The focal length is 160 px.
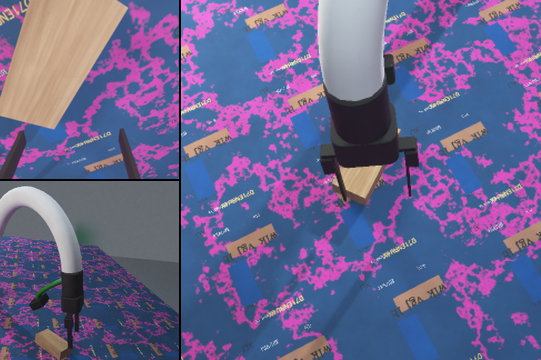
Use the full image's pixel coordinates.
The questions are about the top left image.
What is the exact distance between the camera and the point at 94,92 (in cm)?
15.6

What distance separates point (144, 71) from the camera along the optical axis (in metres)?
0.15

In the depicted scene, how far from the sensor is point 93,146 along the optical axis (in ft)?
0.69

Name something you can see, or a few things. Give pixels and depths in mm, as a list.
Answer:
- block (55,57): 99 mm

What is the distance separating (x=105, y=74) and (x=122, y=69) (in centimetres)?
1.6

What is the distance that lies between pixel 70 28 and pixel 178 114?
6.56 inches

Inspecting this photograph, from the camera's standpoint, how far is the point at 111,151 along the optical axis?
22.1cm

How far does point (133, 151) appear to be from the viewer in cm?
22.7

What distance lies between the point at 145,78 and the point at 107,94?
0.04m

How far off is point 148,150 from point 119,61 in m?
0.15

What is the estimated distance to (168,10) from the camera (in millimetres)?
120

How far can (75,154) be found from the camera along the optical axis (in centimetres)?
21.4

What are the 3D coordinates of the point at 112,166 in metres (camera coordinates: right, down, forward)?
(0.035, 0.117, 0.244)

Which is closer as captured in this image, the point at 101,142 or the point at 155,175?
the point at 101,142

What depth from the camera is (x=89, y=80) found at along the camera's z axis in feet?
0.48

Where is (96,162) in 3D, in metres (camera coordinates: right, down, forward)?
(0.011, 0.107, 0.233)
